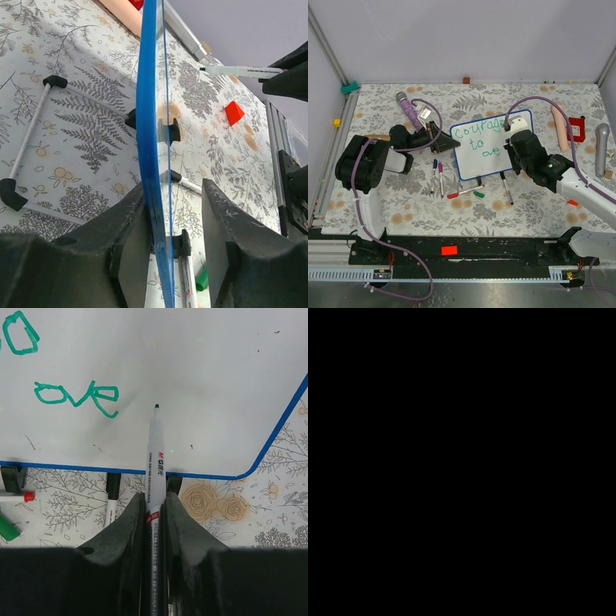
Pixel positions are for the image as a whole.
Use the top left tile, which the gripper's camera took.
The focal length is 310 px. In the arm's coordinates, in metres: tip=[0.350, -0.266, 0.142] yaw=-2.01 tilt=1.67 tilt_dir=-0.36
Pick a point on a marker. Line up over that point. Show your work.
Marker: pixel (241, 71)
Where the gripper would land: (62, 276)
Offset right in the picture ≈ 0.060 m
Offset up in the picture ≈ 0.160 m
Picture right, in the arm's axes = (cos(yaw), sin(yaw)) = (cos(-2.01), sin(-2.01)) = (-0.425, -0.905)
Picture up, in the arm's axes = (-sin(yaw), cos(yaw)) = (0.905, -0.425)
Move = offset right × picture right + offset up × picture up = 0.060 × (-0.425, -0.905) + 0.160 × (0.905, -0.425) = (0.119, -0.122) m
Goal = tip + move = (0.350, -0.266) + (0.119, -0.122) = (0.469, -0.388) m
Distance to move = √(0.119² + (-0.122)²) = 0.170 m
Already lined up (within 0.02 m)? 0.170 ≥ 0.02, so no
